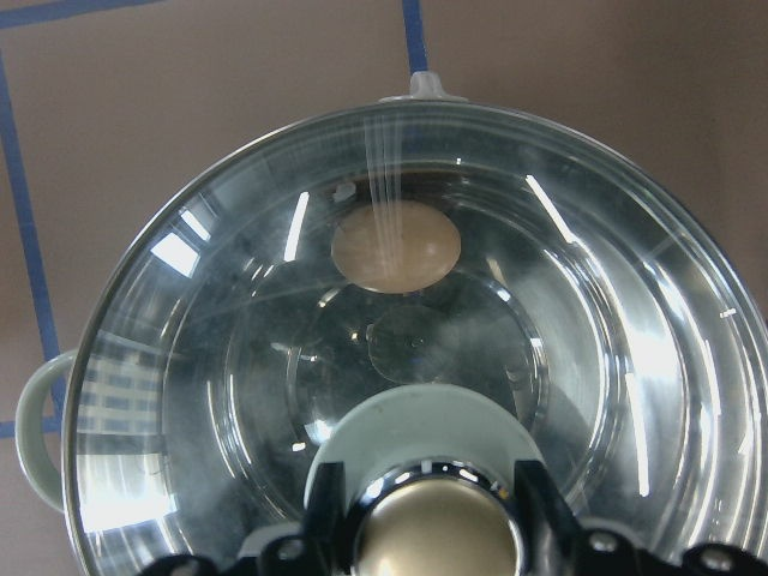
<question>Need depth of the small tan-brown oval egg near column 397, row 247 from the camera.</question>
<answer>The small tan-brown oval egg near column 397, row 247 is at a depth of 24.6 centimetres.</answer>
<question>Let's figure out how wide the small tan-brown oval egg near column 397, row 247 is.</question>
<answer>The estimated width of the small tan-brown oval egg near column 397, row 247 is 5.9 centimetres.</answer>
